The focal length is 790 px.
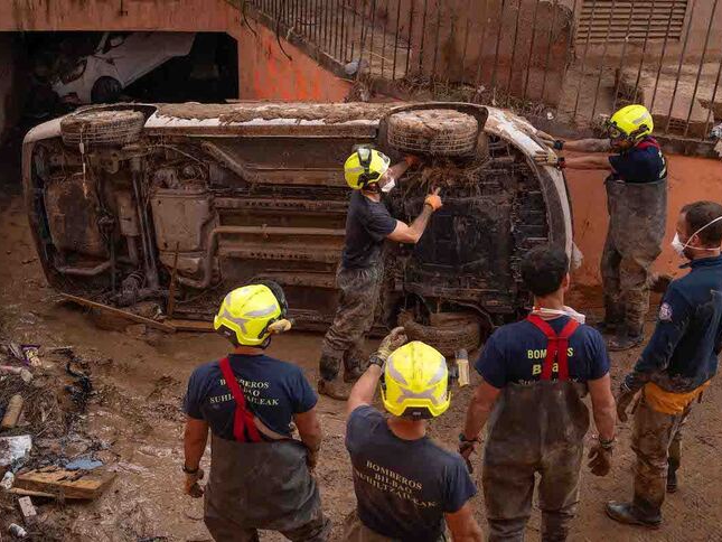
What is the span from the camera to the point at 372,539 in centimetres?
320

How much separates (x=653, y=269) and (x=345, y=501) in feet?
11.9

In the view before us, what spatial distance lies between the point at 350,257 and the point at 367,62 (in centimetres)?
357

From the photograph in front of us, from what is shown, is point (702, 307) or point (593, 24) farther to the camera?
point (593, 24)

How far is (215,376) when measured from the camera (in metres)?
3.39

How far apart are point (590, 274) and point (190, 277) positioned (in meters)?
3.48

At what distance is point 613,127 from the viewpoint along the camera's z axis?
227 inches

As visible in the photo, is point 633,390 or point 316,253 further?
point 316,253

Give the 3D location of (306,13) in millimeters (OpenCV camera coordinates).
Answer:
(-667, -3126, 9635)

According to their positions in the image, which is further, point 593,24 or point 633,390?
point 593,24

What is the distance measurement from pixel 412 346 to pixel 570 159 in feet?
11.5

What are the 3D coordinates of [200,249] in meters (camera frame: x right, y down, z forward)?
(-1.35, -0.18, 6.68)

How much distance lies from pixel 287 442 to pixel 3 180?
29.3 feet

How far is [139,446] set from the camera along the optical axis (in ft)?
17.5

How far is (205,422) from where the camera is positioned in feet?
11.7

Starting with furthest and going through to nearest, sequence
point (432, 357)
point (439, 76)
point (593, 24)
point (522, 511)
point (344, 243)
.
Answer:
point (593, 24) > point (439, 76) > point (344, 243) > point (522, 511) > point (432, 357)

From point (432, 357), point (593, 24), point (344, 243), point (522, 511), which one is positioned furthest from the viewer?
point (593, 24)

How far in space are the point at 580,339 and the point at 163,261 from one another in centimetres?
424

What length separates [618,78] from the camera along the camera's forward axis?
7.30 meters

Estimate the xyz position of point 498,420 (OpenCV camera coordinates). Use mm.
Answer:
(653, 708, 3750)

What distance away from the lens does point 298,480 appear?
361cm

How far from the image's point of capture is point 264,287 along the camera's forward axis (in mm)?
3566

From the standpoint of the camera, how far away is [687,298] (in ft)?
12.9
